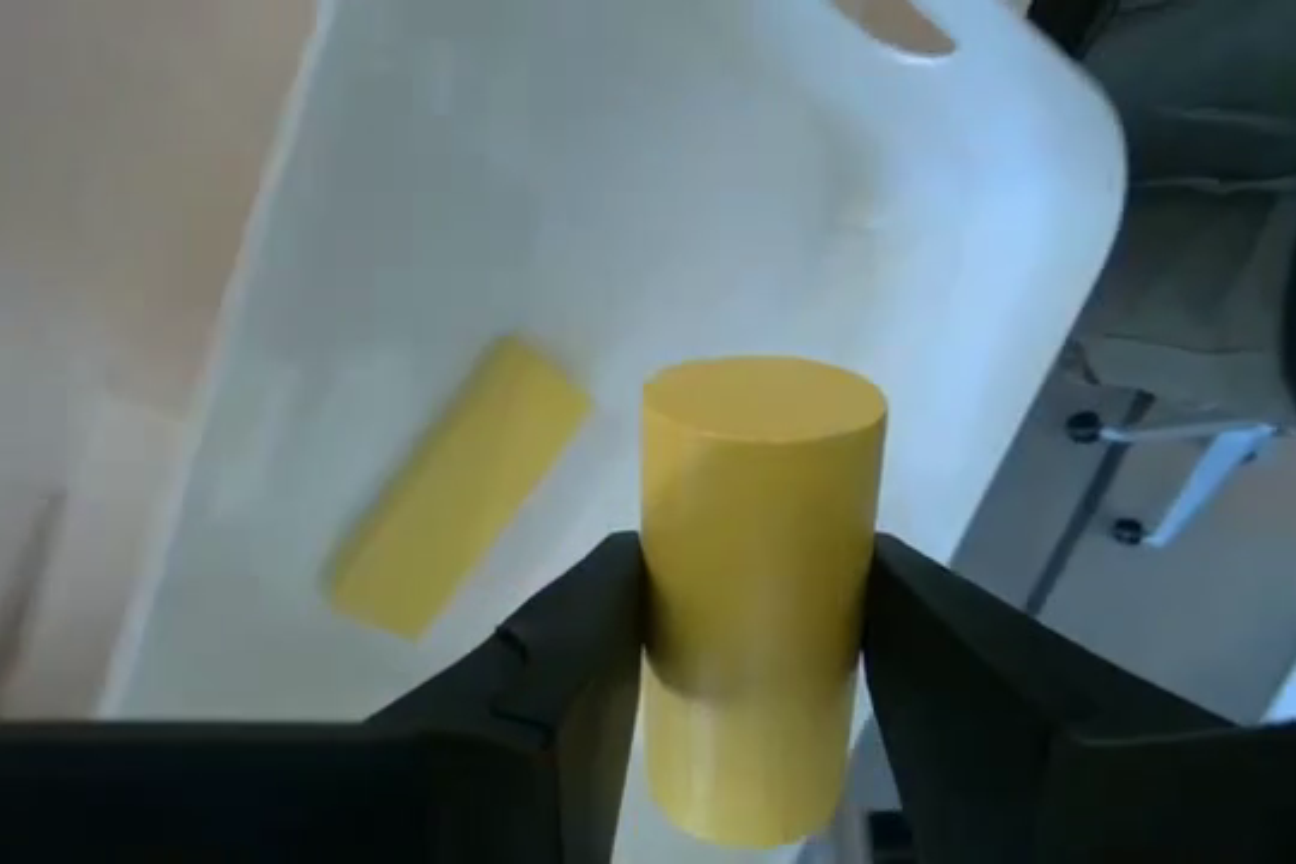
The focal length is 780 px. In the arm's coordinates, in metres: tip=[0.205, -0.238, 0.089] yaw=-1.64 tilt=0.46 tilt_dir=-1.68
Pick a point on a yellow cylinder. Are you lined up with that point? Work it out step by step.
Yellow cylinder: pixel (754, 577)
Spot straight below the gripper: (758, 575)
Error right in the image ≈ -0.011 m
Error up in the image ≈ 0.011 m
Image right, in the arm's axes = (cos(yaw), sin(yaw)) = (cos(-1.64), sin(-1.64)) = (-0.069, -0.998)
Image up, in the arm's axes = (-sin(yaw), cos(yaw)) = (0.998, -0.069)
Move = error right * image right + error up * image up = -0.011 * (-0.069, -0.998) + 0.011 * (0.998, -0.069) = (0.012, 0.010) m
Target = tip + move = (0.205, -0.238) + (0.012, 0.010) = (0.217, -0.228) m
Length of the move = sqrt(0.012^2 + 0.010^2) = 0.016 m
Lined up (within 0.02 m)? 0.016 < 0.02, so yes
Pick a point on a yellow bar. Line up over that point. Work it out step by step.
Yellow bar: pixel (454, 514)
Spot straight below the gripper: (758, 575)
Error right in the image ≈ -0.027 m
Error up in the image ≈ -0.033 m (measured in the arm's xy plane; from this camera angle, the point appears above the landing spot)
Image right, in the arm's axes = (cos(yaw), sin(yaw)) = (cos(-1.64), sin(-1.64)) = (-0.069, -0.998)
Image up, in the arm's axes = (-sin(yaw), cos(yaw)) = (0.998, -0.069)
Move = error right * image right + error up * image up = -0.027 * (-0.069, -0.998) + (-0.033) * (0.998, -0.069) = (-0.031, 0.029) m
Target = tip + move = (0.205, -0.238) + (-0.031, 0.029) = (0.174, -0.209) m
Length of the move = sqrt((-0.031)^2 + 0.029^2) = 0.042 m
Lined up before moving (within 0.02 m)? 0.042 >= 0.02, so no
